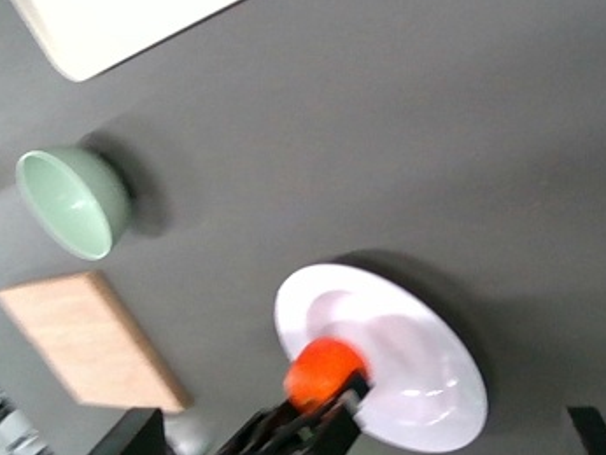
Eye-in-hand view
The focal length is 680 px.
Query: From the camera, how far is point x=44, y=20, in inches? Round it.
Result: 27 inches
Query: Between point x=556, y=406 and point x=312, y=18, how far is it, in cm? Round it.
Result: 37 centimeters
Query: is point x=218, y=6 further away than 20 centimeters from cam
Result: yes
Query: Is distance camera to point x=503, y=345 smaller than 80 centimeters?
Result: yes
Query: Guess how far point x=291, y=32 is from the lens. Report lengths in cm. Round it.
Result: 50 centimeters
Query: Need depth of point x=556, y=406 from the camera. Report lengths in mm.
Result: 550 millimeters
